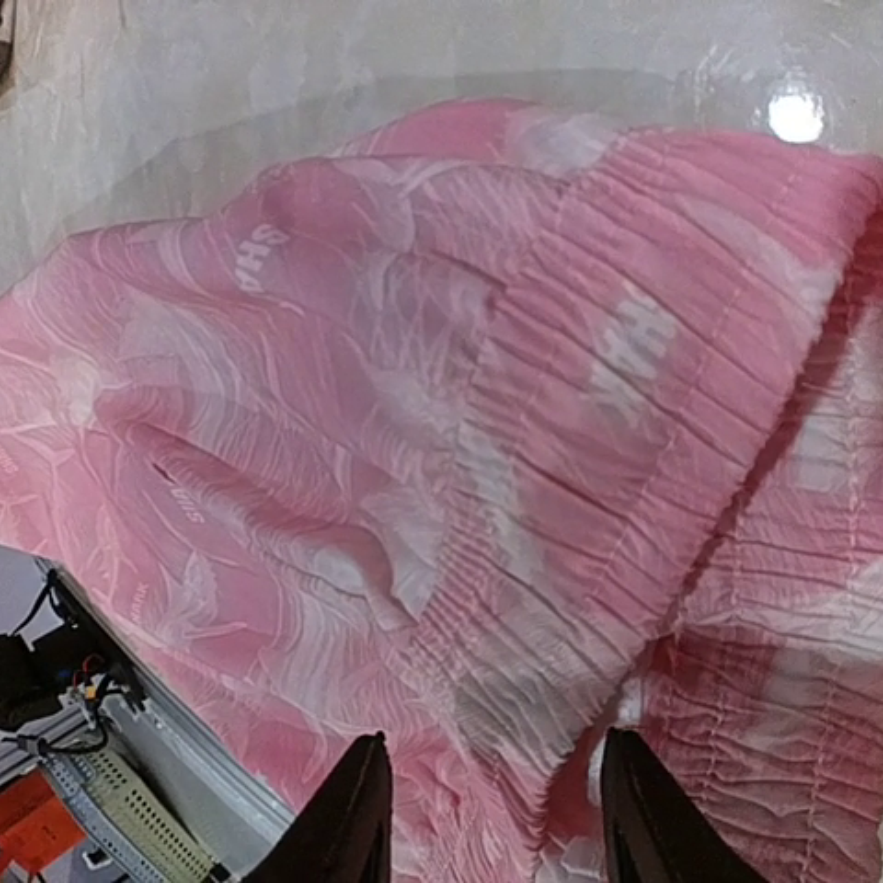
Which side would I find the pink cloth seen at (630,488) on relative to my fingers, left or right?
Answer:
The side of the gripper that the pink cloth seen at (630,488) is on is the right.
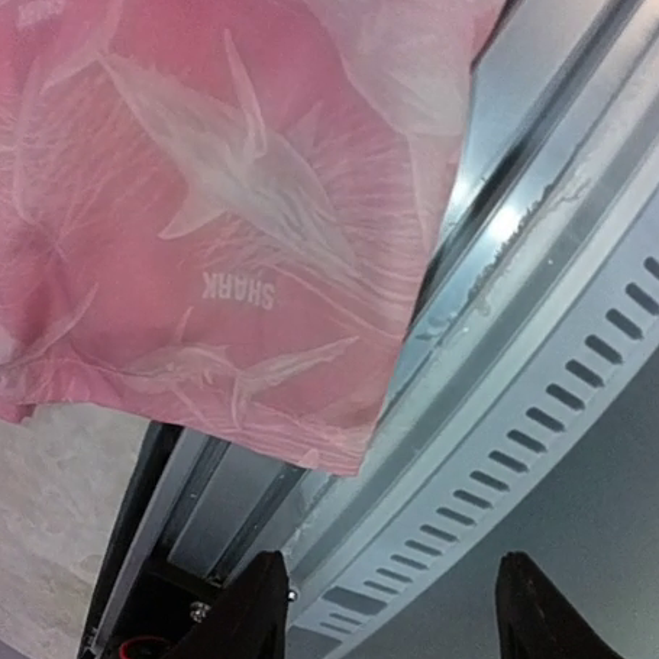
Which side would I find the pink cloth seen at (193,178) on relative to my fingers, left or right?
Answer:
The side of the gripper that the pink cloth seen at (193,178) is on is the left.
